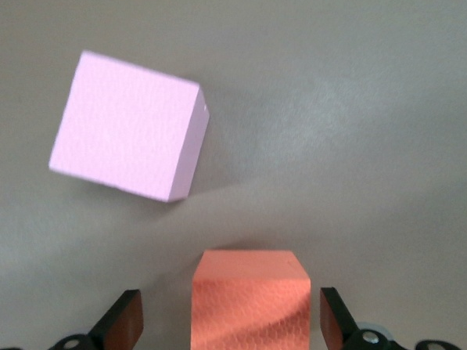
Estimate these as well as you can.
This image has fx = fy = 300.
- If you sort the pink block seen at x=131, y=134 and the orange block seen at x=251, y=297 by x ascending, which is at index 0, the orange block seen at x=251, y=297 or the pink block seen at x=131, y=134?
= the pink block
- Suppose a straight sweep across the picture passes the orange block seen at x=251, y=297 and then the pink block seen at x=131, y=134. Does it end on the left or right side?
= left
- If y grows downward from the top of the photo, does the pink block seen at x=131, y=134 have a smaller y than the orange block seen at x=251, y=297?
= yes
